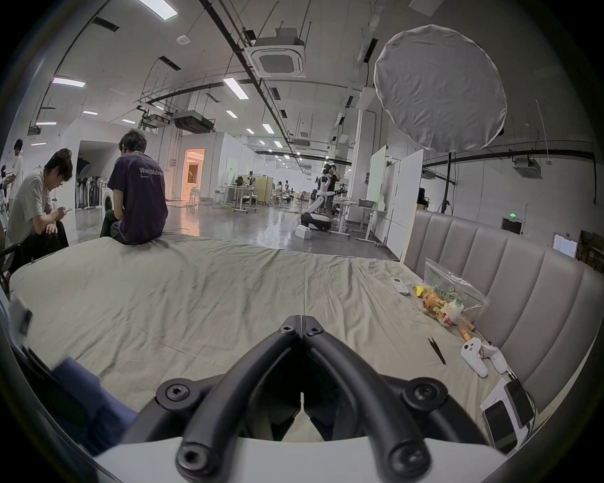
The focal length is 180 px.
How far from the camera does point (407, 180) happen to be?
8.353ft

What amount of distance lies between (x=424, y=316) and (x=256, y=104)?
7.771 metres

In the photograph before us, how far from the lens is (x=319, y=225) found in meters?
4.016

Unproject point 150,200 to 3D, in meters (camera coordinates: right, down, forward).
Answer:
(-0.841, -0.224, 0.755)

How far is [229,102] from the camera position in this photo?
5.402 metres

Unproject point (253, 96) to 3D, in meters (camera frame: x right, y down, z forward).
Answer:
(-1.757, -5.232, 5.002)

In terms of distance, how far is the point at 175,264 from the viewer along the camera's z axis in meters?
0.620

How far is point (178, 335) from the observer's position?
12.16 inches

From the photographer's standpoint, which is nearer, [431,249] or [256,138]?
[431,249]

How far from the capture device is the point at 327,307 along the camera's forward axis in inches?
20.79

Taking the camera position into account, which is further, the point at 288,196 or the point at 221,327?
the point at 288,196

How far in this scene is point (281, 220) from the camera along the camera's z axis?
4.827m

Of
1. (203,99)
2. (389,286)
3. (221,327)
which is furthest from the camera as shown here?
(203,99)

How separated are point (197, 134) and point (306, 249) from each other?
697.6 cm

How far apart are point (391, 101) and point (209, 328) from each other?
4.682ft

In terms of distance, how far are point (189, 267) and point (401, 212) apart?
121.64 inches

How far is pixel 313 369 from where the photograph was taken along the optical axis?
0.249ft

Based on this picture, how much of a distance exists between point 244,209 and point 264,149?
10.849 ft

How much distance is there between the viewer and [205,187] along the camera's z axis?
6.282m

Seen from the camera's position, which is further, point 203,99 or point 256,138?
point 256,138

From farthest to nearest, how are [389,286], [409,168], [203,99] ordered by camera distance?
[203,99] > [409,168] > [389,286]

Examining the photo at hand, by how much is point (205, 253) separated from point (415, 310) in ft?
3.013

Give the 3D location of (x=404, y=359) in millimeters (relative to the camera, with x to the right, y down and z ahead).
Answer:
(246, 283, 326)
